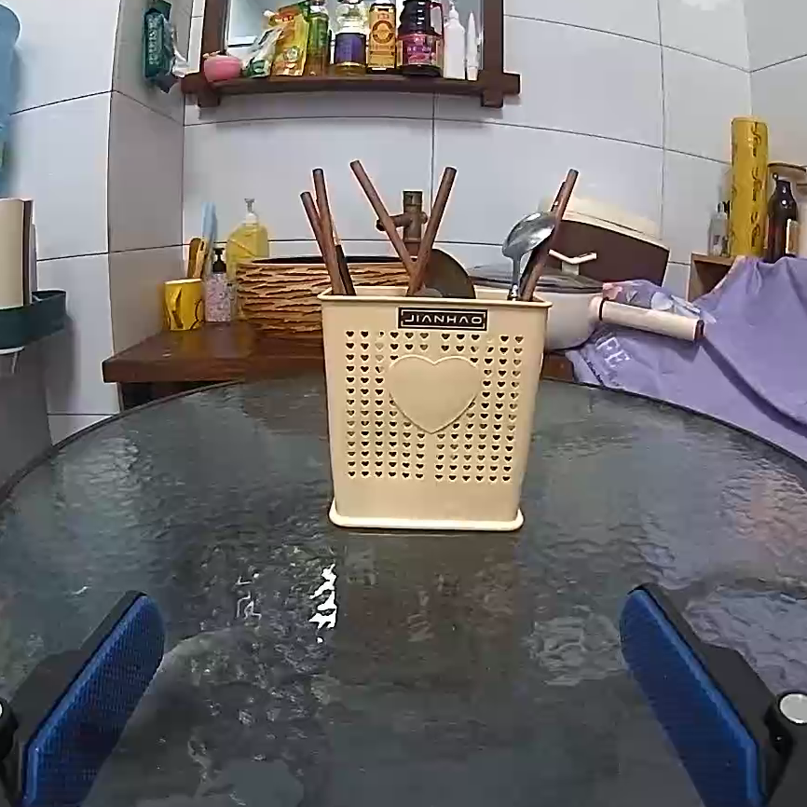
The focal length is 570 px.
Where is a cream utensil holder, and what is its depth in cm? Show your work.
Position in the image: (433, 382)
Edges: (328, 409), (532, 418)
Span in pixels = sqrt((532 - 328)^2 + (418 - 409)^2) = 204 px
Actual span: about 13.0 cm
Distance from the camera = focal length * actual span / span in pixels = 570 * 13.0 / 204 = 36.3 cm
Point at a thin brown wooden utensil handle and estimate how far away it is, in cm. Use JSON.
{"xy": [423, 260], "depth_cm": 36.1}
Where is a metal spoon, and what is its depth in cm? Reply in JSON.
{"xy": [537, 226], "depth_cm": 38.5}
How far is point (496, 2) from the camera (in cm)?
107.3
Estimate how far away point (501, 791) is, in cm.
18.8
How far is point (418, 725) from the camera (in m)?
0.224
